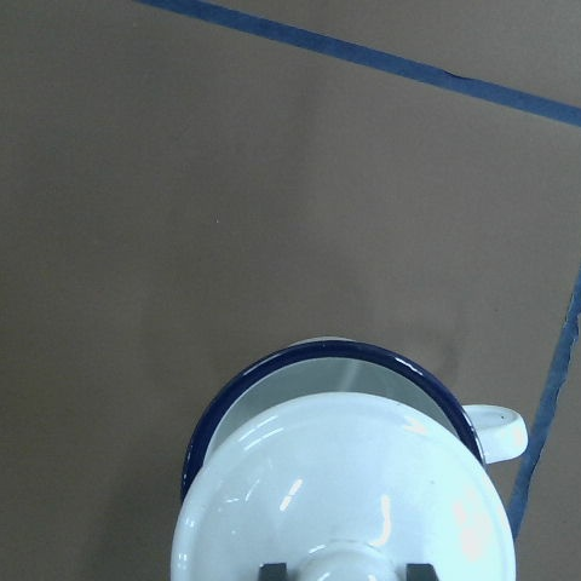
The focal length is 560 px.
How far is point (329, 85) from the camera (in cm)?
29.9
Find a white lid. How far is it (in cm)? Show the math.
Location: (351, 483)
Edge pixels: (191, 486), (493, 486)
Size in the image = 493 − 191 = 302 px
Physical size ≈ 8.9 cm
Distance from the camera = focal length × physical size / size in the image = 560 × 8.9 / 302 = 16.5 cm
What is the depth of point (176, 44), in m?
0.30
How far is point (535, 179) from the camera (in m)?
0.30
